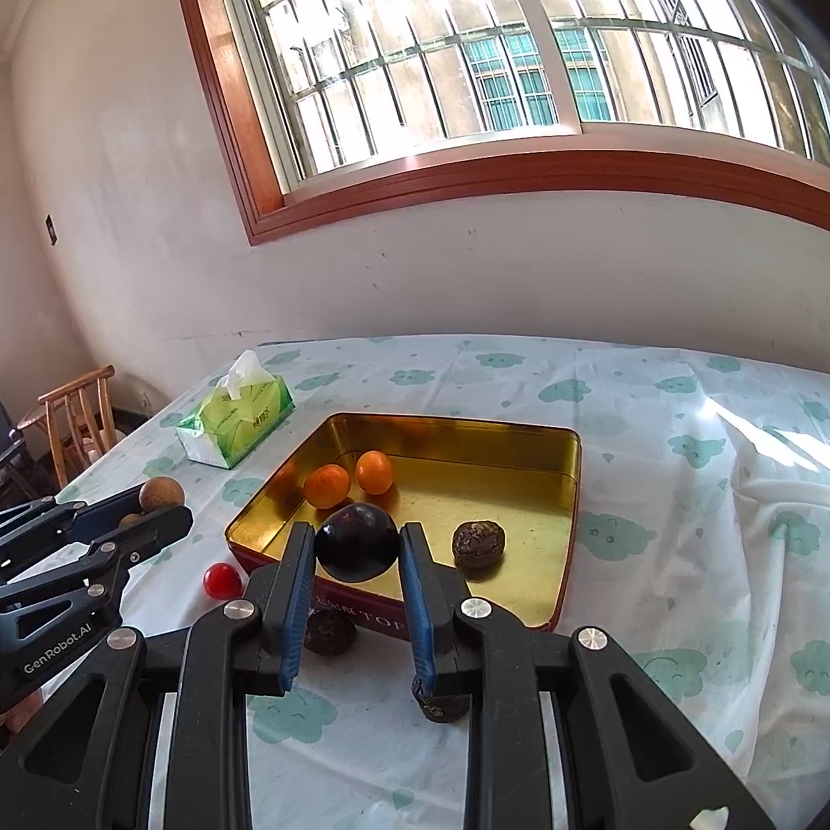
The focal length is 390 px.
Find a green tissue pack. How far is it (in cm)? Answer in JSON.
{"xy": [250, 399], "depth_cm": 46.3}
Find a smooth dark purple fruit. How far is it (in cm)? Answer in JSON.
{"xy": [357, 543], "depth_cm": 10.9}
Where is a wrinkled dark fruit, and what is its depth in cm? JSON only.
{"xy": [328, 629], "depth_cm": 22.2}
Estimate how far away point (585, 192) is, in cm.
44.9
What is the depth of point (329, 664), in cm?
22.1
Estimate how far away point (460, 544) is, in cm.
25.6
